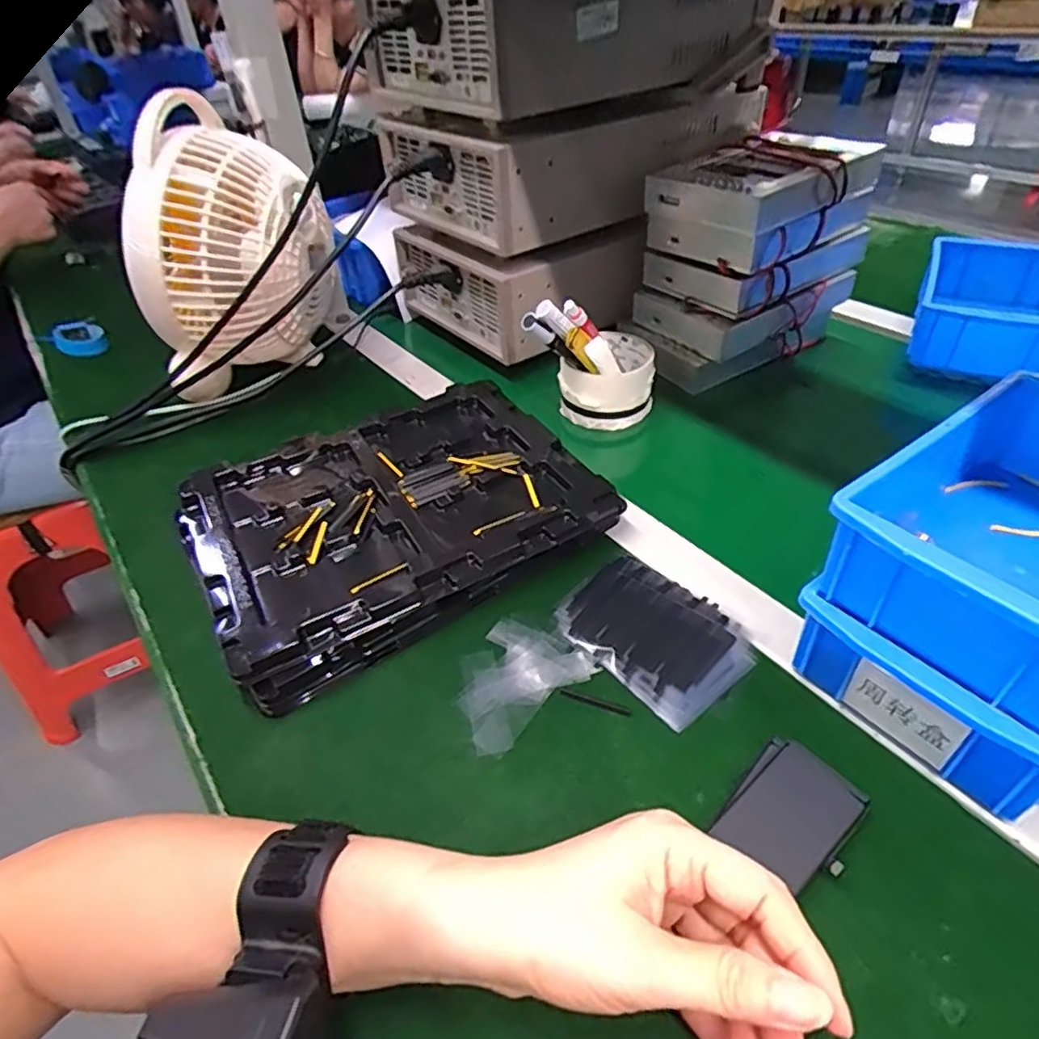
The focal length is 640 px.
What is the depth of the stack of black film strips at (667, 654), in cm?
39.7
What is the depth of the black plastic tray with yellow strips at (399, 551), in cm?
46.1
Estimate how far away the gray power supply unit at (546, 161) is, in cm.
64.6
